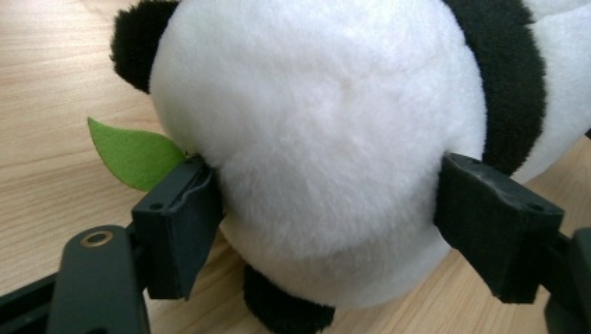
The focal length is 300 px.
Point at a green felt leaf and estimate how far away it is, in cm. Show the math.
Location: (135, 153)
Edge pixels: (125, 184), (138, 130)
Apparent span = √((138 − 125)² + (184 − 130)²) = 56 px
True span ≈ 2.1 cm
Distance = focal length × true span / apparent span = 300 × 2.1 / 56 = 11.2 cm
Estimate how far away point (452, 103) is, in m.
0.084
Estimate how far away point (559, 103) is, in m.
0.100
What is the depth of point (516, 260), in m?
0.062
